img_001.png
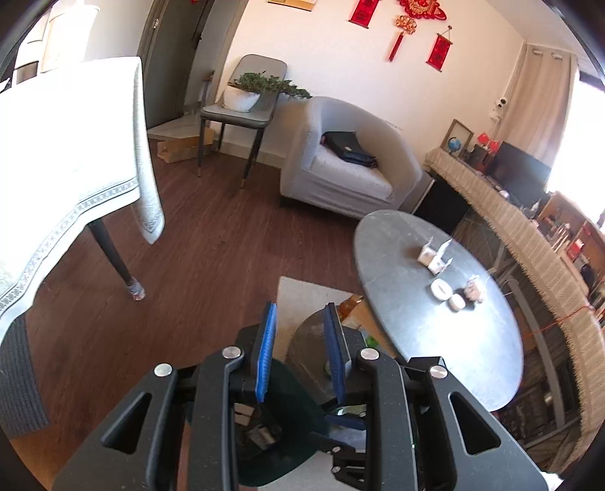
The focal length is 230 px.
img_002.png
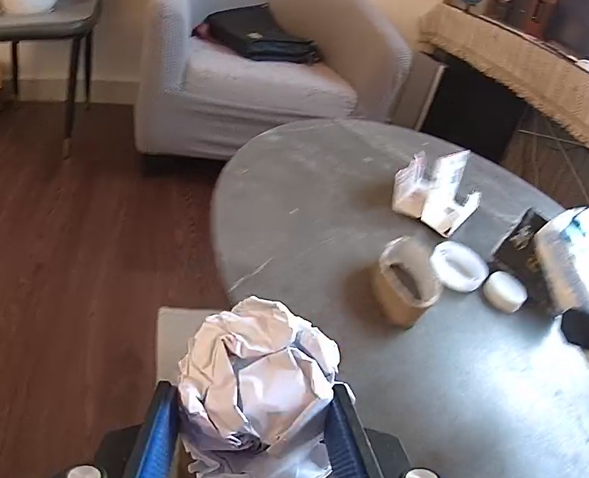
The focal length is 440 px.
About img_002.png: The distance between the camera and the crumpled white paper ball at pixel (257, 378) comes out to 108 millimeters.
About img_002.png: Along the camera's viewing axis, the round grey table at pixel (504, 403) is 215 millimeters out.
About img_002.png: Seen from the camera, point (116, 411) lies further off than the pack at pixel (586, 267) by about 482 millimeters.
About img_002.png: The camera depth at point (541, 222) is 307 millimeters.
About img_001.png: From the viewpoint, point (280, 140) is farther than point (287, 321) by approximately 780 millimeters.
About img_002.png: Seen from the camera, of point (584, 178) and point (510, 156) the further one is point (510, 156).
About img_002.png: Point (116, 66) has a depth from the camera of 1520 millimeters.
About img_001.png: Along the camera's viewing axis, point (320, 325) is 692 millimeters out.
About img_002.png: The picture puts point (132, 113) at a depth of 1570 millimeters.
